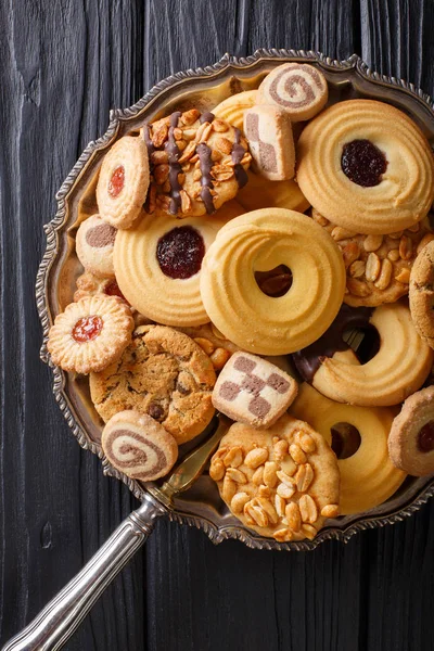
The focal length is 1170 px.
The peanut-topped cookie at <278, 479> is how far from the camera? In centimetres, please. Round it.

51 centimetres

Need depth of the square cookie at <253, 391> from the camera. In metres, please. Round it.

0.50 metres

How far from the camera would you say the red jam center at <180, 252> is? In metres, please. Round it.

0.51 metres

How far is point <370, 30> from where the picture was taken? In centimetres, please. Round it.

58 centimetres

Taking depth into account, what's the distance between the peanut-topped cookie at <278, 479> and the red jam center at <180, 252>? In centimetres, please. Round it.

11 centimetres

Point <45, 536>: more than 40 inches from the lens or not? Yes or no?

No

